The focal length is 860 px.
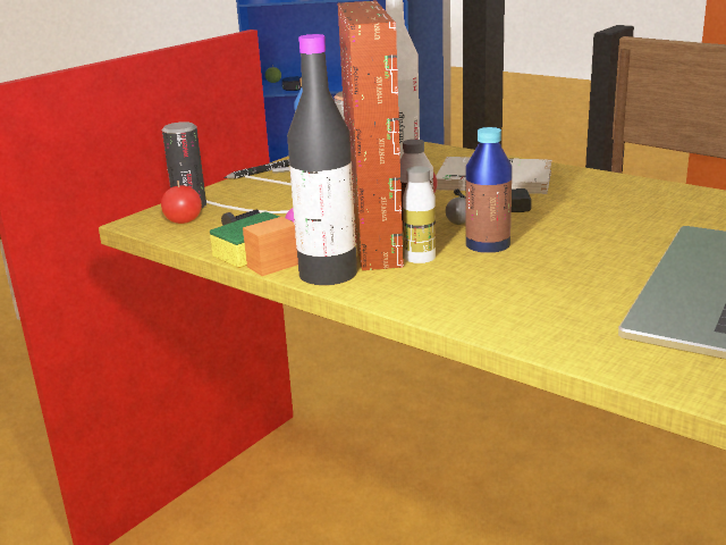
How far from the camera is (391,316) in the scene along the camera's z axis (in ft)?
3.296

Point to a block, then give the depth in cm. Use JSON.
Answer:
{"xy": [270, 245], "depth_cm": 111.7}

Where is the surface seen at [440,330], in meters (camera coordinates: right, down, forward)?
(0.087, 0.065, 0.966)

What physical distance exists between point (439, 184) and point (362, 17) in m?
0.411

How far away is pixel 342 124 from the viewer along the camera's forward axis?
1031 millimetres

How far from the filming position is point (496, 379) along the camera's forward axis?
7.811 feet

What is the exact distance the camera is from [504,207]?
3.737 ft

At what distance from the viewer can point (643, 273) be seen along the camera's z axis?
1.080 meters

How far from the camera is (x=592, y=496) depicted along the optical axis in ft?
6.289

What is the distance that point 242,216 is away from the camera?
4.201ft

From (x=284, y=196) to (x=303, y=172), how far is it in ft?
1.244

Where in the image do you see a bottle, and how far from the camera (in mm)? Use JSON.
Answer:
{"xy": [321, 176], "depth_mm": 1031}

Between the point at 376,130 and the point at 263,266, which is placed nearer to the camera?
the point at 376,130

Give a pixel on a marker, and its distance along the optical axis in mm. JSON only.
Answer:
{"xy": [258, 169], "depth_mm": 1522}

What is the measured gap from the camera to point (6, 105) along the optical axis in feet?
4.742

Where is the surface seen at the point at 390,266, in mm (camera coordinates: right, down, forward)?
(36, -8, 1126)

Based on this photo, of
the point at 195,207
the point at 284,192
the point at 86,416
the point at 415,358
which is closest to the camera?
the point at 195,207

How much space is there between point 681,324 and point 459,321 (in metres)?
0.238

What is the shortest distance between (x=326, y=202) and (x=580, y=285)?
12.84 inches
